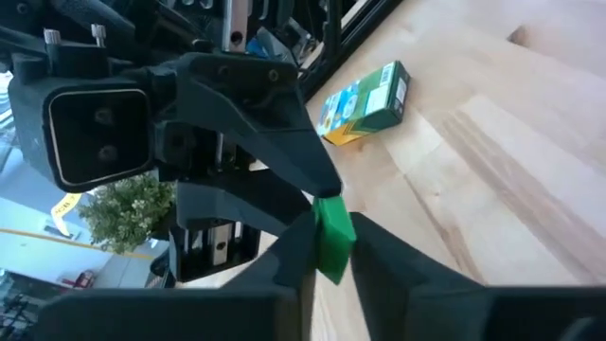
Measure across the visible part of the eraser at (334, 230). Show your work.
Actual size ≈ 2.7 cm
Endpoints: (332, 197), (338, 283)
Size in the image = sqrt((338 - 332)^2 + (283 - 197)^2) = 86 px
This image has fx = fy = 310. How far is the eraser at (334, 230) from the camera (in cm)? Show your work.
Distance = focal length * actual size / size in the image = 310 * 2.7 / 86 = 9.7 cm
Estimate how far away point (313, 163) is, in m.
0.11
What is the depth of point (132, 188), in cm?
54.2
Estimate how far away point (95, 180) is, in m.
0.14
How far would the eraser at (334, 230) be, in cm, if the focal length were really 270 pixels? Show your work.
Distance = focal length * actual size / size in the image = 270 * 2.7 / 86 = 8.5 cm
